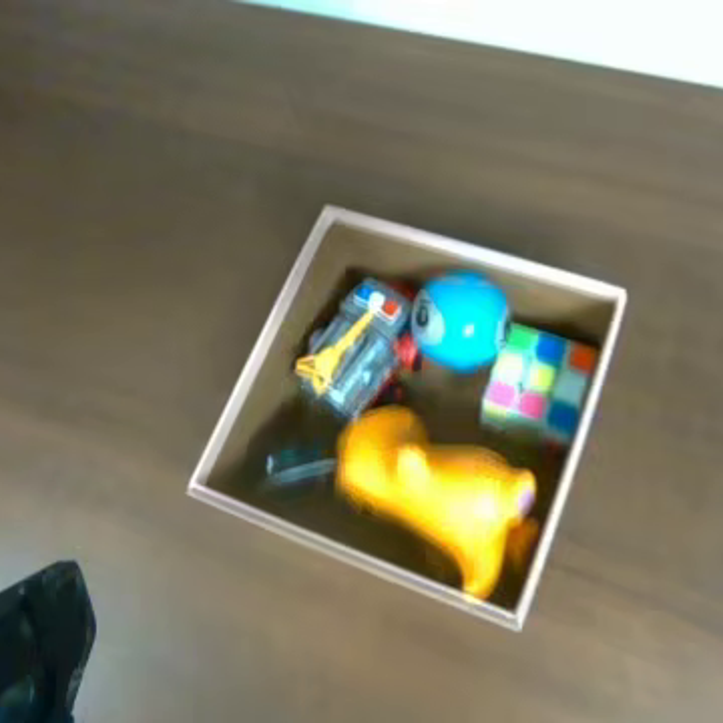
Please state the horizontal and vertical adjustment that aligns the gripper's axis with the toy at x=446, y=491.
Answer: 2.1 centimetres to the right and 13.5 centimetres down
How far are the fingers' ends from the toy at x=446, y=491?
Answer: 25.3 centimetres
